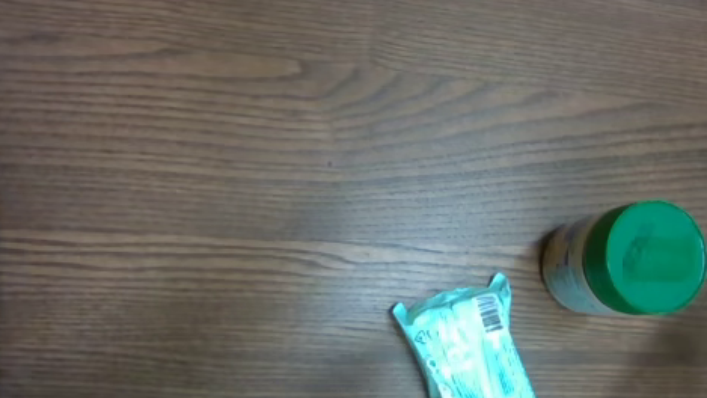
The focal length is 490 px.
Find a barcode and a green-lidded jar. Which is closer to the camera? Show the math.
Barcode: at (486, 300), depth: about 32.0 cm
Green-lidded jar: at (623, 260), depth: about 26.9 cm
Compare the depths: 26.9 < 32.0
Closer: green-lidded jar
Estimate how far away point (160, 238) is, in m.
0.31
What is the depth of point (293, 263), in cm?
32.0
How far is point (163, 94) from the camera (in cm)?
31.1
